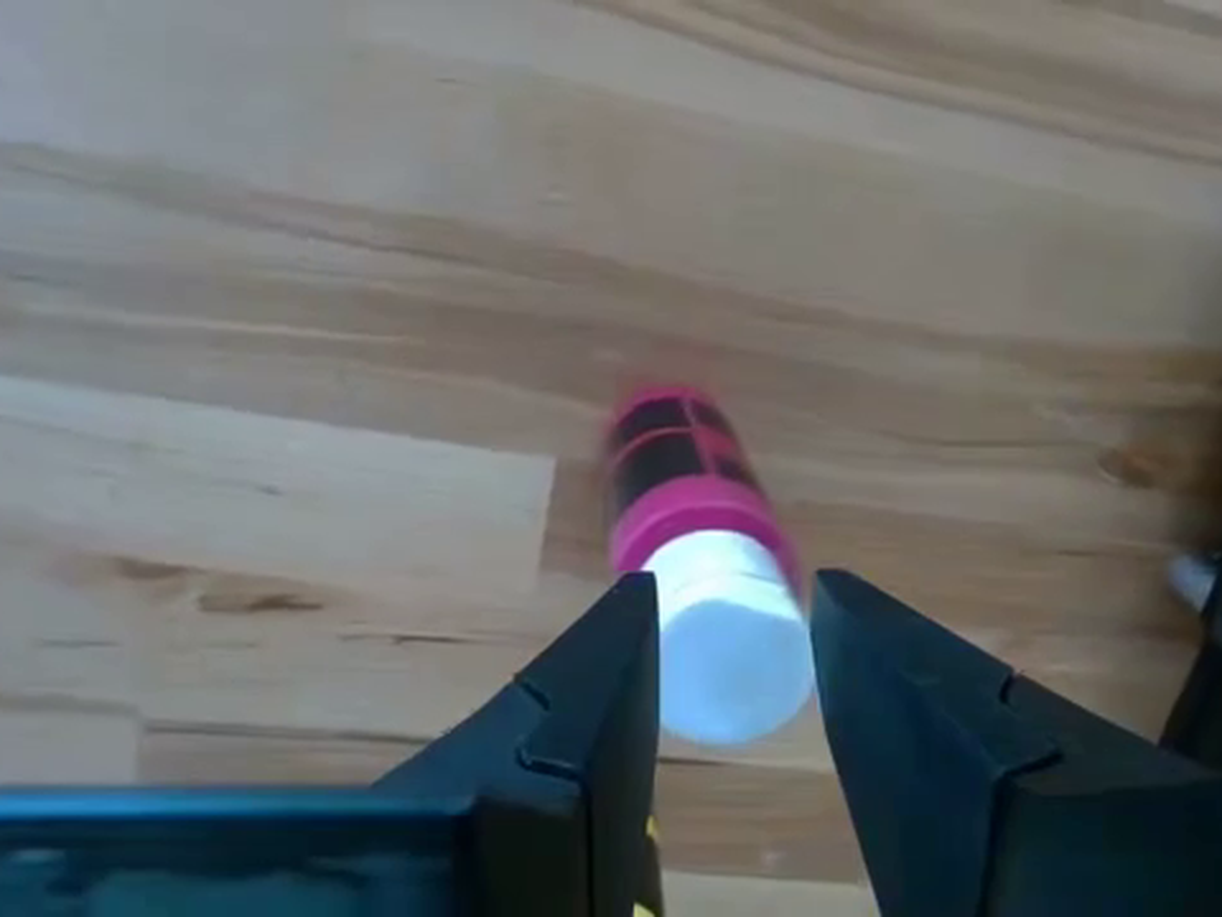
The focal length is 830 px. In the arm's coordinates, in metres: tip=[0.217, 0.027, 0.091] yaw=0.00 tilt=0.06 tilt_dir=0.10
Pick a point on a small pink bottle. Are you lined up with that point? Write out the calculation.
Small pink bottle: pixel (696, 533)
Where the gripper would land: (728, 518)
Gap right in the picture: about -0.005 m
Gap up in the picture: about -0.004 m
Picture right, in the arm's axes = (cos(yaw), sin(yaw)) = (cos(0.00), sin(0.00)) = (1.000, 0.000)
Picture up, in the arm's axes = (-sin(yaw), cos(yaw)) = (0.000, 1.000)
Move = gap right * picture right + gap up * picture up = -0.005 * (1.000, 0.000) + (-0.004) * (0.000, 1.000) = (-0.005, -0.004) m
New position = tip + move = (0.217, 0.027) + (-0.005, -0.004) = (0.212, 0.023) m
Distance to move = sqrt((-0.005)^2 + (-0.004)^2) = 0.006 m
Lined up (within 0.02 m)? 0.006 < 0.02, so yes
